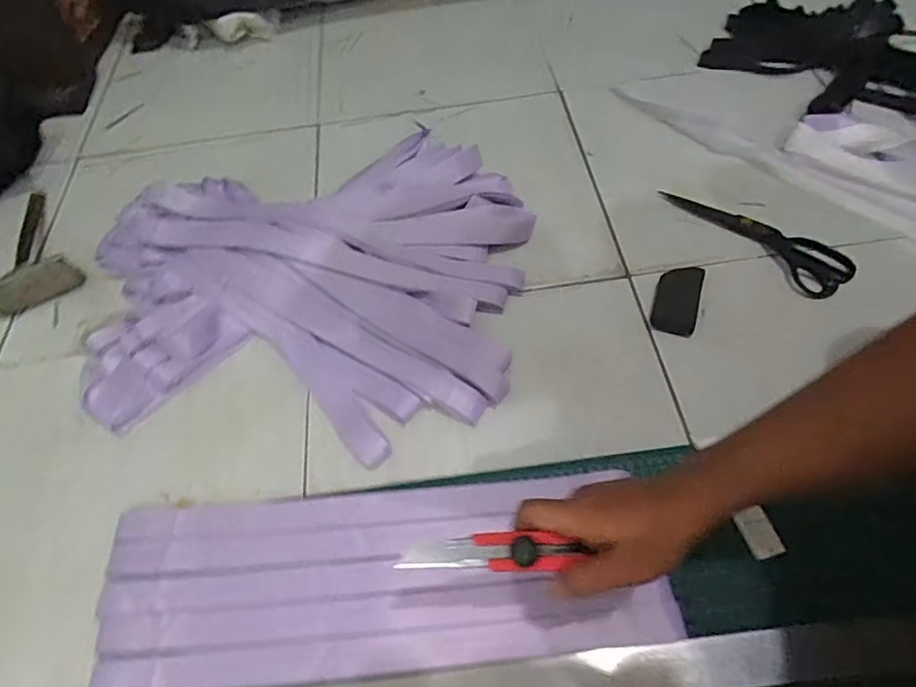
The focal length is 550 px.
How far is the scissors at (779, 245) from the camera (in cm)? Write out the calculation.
Edges: (658, 193), (849, 281)
True span across the line of sight ≈ 26.4 cm
Span in the image = √((849 − 658)² + (281 − 193)²) = 210 px
Distance = focal length × true span / span in the image = 550 × 26.4 / 210 = 69.1 cm
